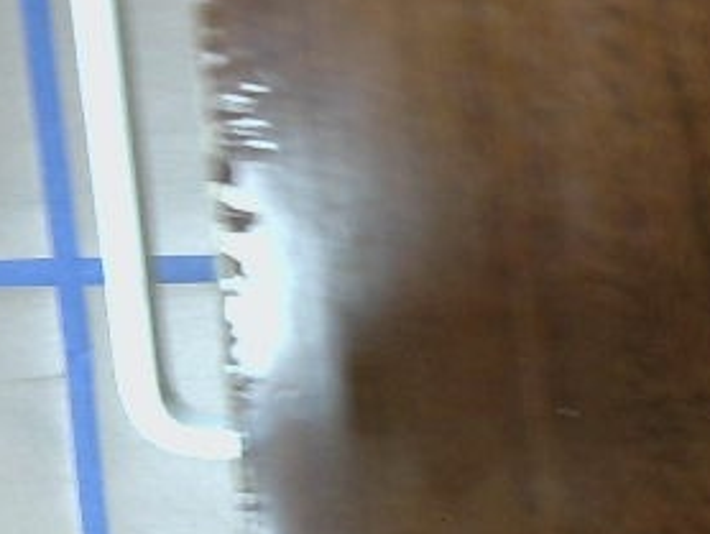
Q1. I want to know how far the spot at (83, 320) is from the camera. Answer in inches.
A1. 17.6 in, roughly.

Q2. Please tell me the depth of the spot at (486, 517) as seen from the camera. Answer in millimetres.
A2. Depth: 228 mm.

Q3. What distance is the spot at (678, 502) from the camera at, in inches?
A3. I'd say 8.8 in.

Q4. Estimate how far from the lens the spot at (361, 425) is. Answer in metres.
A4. 0.228 m, roughly.

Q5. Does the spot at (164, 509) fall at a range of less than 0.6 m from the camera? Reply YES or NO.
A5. YES

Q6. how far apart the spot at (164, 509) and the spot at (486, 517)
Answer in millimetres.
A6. 251 mm or so.

